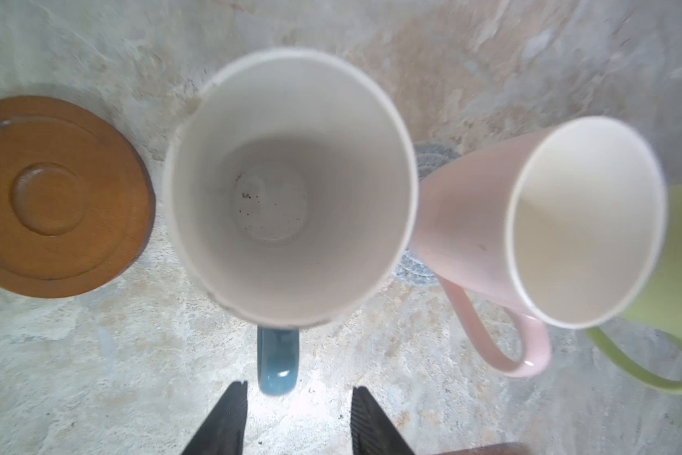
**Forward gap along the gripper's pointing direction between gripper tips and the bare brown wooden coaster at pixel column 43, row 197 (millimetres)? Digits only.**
92

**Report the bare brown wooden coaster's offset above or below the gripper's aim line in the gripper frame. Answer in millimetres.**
up: 33

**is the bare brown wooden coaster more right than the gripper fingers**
No

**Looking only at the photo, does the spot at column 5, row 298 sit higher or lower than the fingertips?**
Higher

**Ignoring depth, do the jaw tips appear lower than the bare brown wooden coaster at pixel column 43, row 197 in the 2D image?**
Yes

